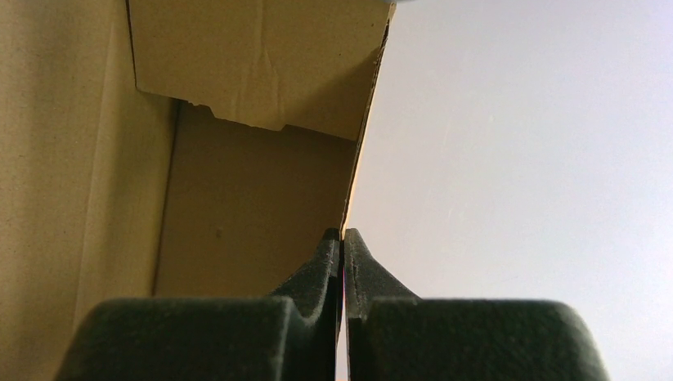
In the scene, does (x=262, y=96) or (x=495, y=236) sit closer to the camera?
(x=262, y=96)

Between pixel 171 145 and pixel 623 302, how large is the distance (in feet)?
2.752

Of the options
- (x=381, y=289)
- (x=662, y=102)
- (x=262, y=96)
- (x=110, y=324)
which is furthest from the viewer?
(x=662, y=102)

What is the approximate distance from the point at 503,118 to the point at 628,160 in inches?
9.27

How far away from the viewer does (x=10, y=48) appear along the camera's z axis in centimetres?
9.0

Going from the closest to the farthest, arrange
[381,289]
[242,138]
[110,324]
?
[110,324] → [381,289] → [242,138]

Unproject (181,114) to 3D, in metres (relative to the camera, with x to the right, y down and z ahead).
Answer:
(-0.074, -0.036, 0.170)

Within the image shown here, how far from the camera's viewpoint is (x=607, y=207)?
2.068 feet

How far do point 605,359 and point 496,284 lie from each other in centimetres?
27.9

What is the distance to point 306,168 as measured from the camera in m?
0.163

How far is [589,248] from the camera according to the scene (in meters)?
0.648

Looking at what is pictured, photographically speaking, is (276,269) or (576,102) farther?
(576,102)

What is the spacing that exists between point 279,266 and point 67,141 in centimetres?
9.9

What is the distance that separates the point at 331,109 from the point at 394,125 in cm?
52.3

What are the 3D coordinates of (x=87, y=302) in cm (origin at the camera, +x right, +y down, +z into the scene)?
(-9.6, 4.3, 13.6)

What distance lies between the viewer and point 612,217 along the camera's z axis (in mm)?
633

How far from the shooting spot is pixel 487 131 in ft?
2.054

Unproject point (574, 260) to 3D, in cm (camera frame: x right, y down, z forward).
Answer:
(45.1, 13.2, 65.5)

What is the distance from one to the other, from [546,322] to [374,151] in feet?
2.067

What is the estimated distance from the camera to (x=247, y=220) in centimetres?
17.3

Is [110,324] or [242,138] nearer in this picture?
[110,324]

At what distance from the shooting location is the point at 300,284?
0.086m

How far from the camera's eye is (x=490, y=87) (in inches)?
24.10
